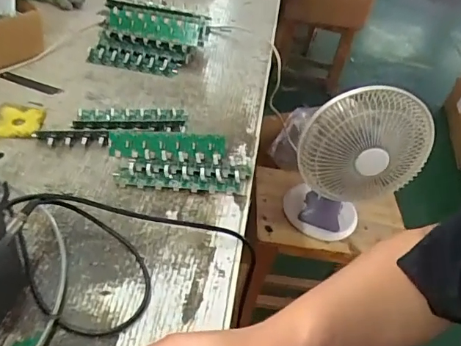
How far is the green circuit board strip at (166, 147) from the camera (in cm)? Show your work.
Opposite edges: (108, 142), (226, 150)
Physical size ~ 14.0 cm
Size in the image = sqrt((226 - 108)**2 + (150 - 142)**2) = 118 px
Focal length ~ 450 px
Depth = focal length * physical size / size in the image = 450 * 14.0 / 118 = 53.4 cm
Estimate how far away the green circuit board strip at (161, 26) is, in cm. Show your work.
Opposite edges: (105, 19), (204, 36)
Physical size ~ 15.0 cm
Size in the image = sqrt((204 - 105)**2 + (36 - 19)**2) = 100 px
Depth = focal length * physical size / size in the image = 450 * 15.0 / 100 = 67.5 cm
